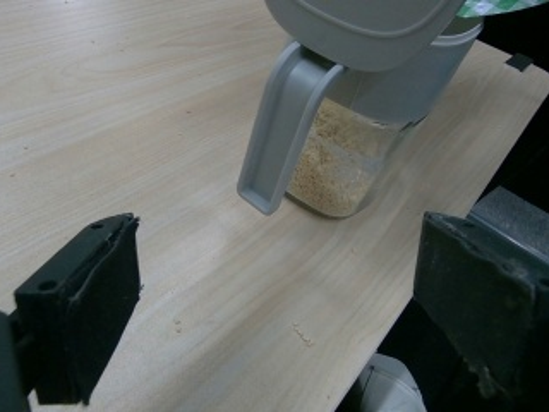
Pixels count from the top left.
How far off is the point at (x=282, y=297) from the point at (x=168, y=318), in inches? Return JSON.
Answer: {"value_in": 2.0}
What's nearer the camera in this picture, the point at (x=168, y=318) or the point at (x=67, y=359)? Return JSON.
Answer: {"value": "point at (x=67, y=359)"}
How far is the point at (x=115, y=72) away from the point at (x=193, y=275), in inches? Return JSON.
Answer: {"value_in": 6.9}
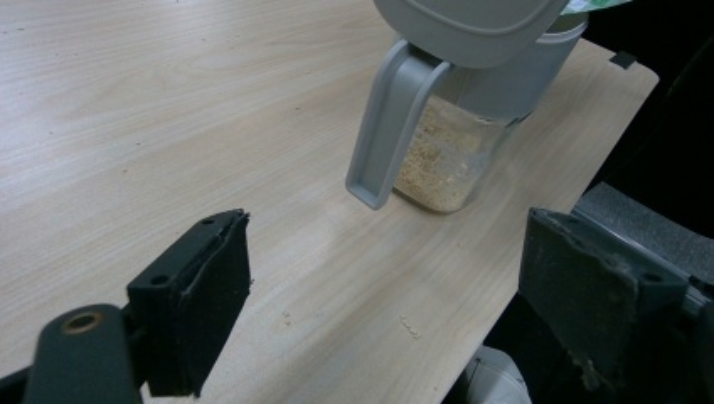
How far off is the point at (x=283, y=106) from the point at (x=403, y=298), in inches? Return JSON.
Answer: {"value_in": 6.1}
What's nearer the camera in this picture, the point at (x=671, y=238) or the point at (x=283, y=106)? Return JSON.
Answer: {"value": "point at (x=283, y=106)"}
How far is the point at (x=477, y=90) away from the point at (x=671, y=238), in inches? Return JSON.
Answer: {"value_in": 53.2}
